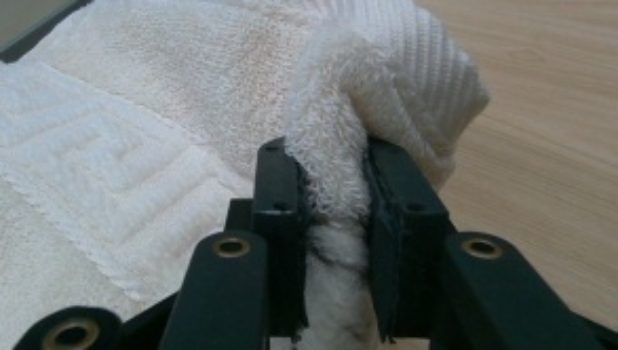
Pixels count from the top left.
Tell me the distance between the camera and the spot at pixel [559, 262]. Answer in metres. A rough figure will do.
=> About 0.21 m
How far off is the spot at pixel [346, 262] from whoever took this picture, in metres? A rough figure will do.
=> About 0.09 m
What's the camera depth reading for the spot at pixel [589, 123], in metres? A rough figure will do.
=> About 0.25 m
what is distance of the spot at pixel [142, 285] to the camera
Answer in metres. A rough figure will do.
=> About 0.10 m
Please tell me the depth of the spot at pixel [471, 43] as seen from the camera. Answer in metres. A rough figure will do.
=> About 0.31 m
